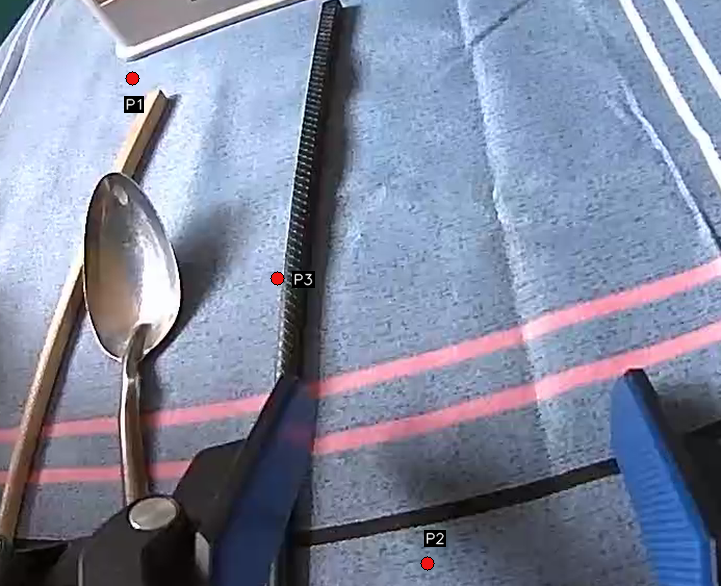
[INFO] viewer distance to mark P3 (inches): 7
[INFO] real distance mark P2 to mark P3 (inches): 3
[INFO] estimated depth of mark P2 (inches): 5
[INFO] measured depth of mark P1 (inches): 10
